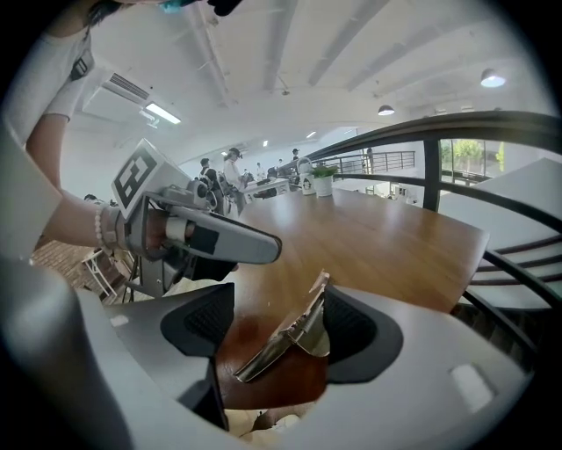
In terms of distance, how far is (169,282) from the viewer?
106 millimetres

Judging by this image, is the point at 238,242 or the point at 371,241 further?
the point at 371,241

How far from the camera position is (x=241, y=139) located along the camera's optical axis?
3677 millimetres

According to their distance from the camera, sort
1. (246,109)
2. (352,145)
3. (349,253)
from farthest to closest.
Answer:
(246,109)
(352,145)
(349,253)

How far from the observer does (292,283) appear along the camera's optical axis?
0.636 feet

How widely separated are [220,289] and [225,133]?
4.623 metres

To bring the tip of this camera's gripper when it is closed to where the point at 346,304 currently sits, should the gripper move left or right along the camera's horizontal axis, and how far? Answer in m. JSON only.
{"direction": "right", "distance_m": 0.042}

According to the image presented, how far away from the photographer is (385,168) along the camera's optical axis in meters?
4.066

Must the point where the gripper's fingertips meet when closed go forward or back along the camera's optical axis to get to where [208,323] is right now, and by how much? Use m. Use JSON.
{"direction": "back", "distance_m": 0.049}

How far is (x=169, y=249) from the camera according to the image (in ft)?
0.392

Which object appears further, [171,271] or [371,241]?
[371,241]

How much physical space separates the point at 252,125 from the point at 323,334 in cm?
454.7

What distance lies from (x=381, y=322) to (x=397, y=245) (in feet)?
0.793

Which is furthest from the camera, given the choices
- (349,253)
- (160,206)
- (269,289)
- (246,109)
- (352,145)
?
(246,109)

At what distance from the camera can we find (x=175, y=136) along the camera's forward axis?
3172 mm

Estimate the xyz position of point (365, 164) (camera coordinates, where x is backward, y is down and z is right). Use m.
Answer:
(-4.122, -1.999, 3.165)

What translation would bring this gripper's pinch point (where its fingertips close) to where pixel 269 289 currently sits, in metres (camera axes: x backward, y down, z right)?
(-0.086, 0.056, -0.008)

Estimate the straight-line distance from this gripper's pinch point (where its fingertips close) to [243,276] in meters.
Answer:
0.152

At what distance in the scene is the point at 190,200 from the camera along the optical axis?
0.423 ft

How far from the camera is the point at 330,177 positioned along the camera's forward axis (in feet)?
1.970

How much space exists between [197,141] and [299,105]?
3338 millimetres

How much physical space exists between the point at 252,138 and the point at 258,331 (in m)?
4.538

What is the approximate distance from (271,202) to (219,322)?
74.8cm

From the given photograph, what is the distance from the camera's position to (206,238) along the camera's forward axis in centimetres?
9.4

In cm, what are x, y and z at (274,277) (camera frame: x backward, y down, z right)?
(-21.6, 9.8, -0.7)

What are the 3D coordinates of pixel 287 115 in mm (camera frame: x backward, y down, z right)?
(-3374, -3117, 269)

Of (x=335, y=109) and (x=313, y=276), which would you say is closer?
(x=313, y=276)
